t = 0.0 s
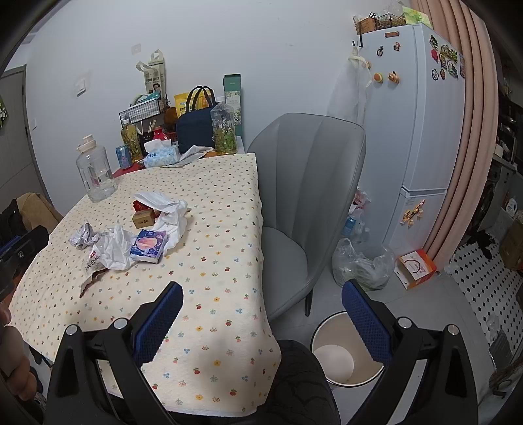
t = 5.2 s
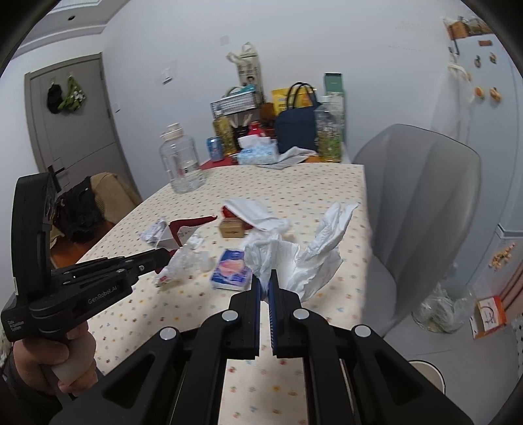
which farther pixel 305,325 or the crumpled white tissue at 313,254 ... the crumpled white tissue at 313,254
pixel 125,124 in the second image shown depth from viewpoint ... 134 cm
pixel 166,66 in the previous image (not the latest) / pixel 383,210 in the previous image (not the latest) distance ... 148 cm
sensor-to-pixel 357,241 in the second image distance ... 31 cm
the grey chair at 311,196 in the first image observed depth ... 64 cm
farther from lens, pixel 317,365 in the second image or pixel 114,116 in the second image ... pixel 114,116 in the second image
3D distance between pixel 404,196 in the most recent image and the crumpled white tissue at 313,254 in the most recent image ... 56 cm
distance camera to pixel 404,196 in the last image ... 50 cm
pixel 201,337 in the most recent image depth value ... 6 cm
